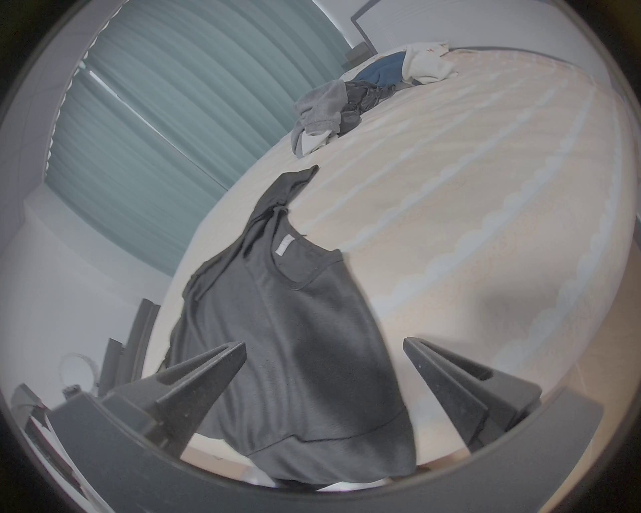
Pick the nearer of the spot at <270, 292> and the spot at <225, 280>. Use a full sentence. -> For the spot at <270, 292> versus the spot at <225, 280>, closer to the camera is the spot at <270, 292>.
If you measured straight from the spot at <418, 174> to the spot at <346, 197> with a ruler, what would you get? Use a full sentence. -> The segment joining the spot at <418, 174> and the spot at <346, 197> has a length of 96 mm.
please estimate depth for the spot at <446, 149>
Use a full sentence. -> The spot at <446, 149> has a depth from the camera of 158 mm.
Which is the closer of the two, the spot at <425, 190> or the spot at <356, 213>? Use a full sentence. -> Of the spot at <425, 190> and the spot at <356, 213>, nearest the camera position is the spot at <425, 190>.
Is it the case that the spot at <346, 197> is closer to the camera than the spot at <418, 174>? -> No.
Can you estimate how far the spot at <446, 149> is from the spot at <225, 280>? Use a full sentence. -> A straight line from the spot at <225, 280> to the spot at <446, 149> would be 411 mm long.
